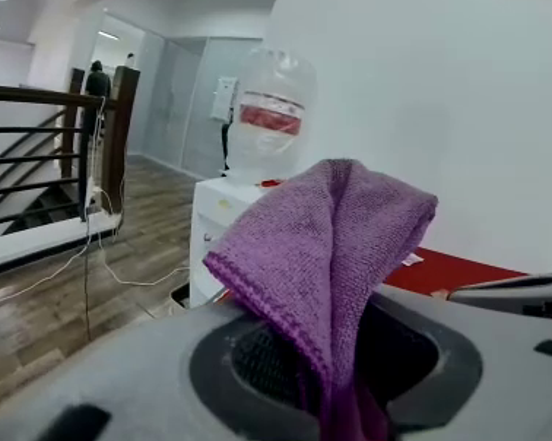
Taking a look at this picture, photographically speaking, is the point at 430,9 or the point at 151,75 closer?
the point at 430,9

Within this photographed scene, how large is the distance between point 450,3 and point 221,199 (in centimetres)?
118.2

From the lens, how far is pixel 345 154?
0.801 meters

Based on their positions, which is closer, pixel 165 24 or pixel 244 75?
pixel 244 75

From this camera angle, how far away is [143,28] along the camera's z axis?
2953mm

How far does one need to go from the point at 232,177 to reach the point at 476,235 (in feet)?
3.076

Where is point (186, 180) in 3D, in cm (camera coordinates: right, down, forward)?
(-146.6, -60.7, 354.9)

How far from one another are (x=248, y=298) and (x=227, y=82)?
12.995ft

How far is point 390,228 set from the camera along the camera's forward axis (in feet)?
0.287

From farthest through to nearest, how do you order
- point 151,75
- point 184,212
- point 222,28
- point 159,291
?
point 151,75
point 222,28
point 184,212
point 159,291

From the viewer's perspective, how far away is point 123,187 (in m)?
1.848

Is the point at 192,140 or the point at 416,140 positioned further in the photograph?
the point at 192,140

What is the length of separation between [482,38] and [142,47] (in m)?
5.233

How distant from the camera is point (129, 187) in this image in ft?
9.142

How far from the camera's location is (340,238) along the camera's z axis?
0.093 m

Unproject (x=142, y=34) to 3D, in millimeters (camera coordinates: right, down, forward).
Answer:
(-2795, -3308, 3148)

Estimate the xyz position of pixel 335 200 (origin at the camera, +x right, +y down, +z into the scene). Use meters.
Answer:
(0.028, -0.009, 0.101)

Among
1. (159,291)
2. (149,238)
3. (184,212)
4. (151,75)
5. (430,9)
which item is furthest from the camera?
(151,75)

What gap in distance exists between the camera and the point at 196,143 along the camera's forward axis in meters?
3.759

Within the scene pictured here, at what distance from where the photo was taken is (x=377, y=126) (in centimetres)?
71.8

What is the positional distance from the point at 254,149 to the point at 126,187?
2836 mm

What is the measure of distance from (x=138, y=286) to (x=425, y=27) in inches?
80.38

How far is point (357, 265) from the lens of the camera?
0.084 meters
